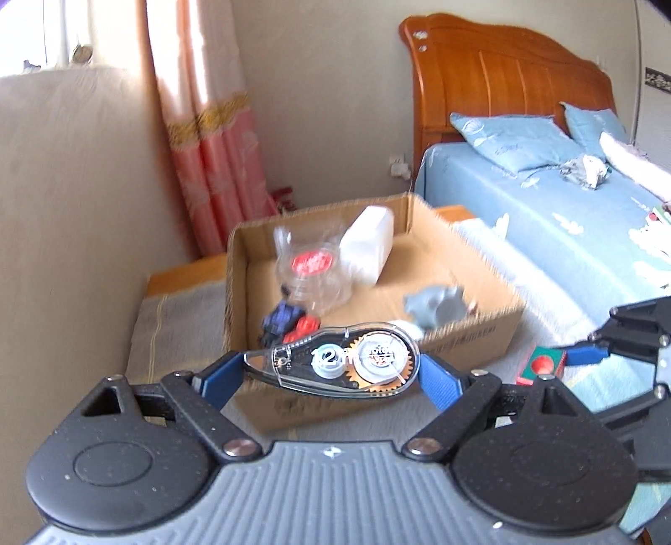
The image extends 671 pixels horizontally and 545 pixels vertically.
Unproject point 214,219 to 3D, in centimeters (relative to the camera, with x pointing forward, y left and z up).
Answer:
(69.5, 28.2, 14.6)

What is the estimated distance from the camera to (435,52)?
1.014 metres

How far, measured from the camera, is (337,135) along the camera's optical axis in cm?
129.3

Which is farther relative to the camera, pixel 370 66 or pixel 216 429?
pixel 370 66

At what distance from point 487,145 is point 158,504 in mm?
1320

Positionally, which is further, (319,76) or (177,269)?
(319,76)

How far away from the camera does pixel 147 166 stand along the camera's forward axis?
19.73 inches

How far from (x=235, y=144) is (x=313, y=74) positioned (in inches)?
26.95

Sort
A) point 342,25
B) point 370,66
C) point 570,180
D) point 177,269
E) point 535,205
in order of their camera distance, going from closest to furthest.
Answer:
point 177,269
point 535,205
point 570,180
point 342,25
point 370,66

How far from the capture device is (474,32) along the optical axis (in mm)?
993

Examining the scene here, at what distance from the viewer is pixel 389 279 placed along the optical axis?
369 mm

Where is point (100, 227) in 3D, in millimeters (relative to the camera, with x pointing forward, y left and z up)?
(318, 302, 70)

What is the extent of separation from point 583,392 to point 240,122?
41.60 inches

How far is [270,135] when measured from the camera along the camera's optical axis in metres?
1.223

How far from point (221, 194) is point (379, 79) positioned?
97.2 cm

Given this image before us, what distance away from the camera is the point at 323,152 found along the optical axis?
1.326 metres

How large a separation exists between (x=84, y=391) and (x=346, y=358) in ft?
0.893

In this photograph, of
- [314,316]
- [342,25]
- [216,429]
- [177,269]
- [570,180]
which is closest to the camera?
[216,429]

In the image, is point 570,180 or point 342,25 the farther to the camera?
point 342,25

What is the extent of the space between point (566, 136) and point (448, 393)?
65.54 inches

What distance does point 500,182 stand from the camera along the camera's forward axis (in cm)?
88.4

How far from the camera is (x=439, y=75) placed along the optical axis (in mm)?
1056

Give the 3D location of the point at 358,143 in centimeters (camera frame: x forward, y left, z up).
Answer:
(133.9, -11.8, 63.5)
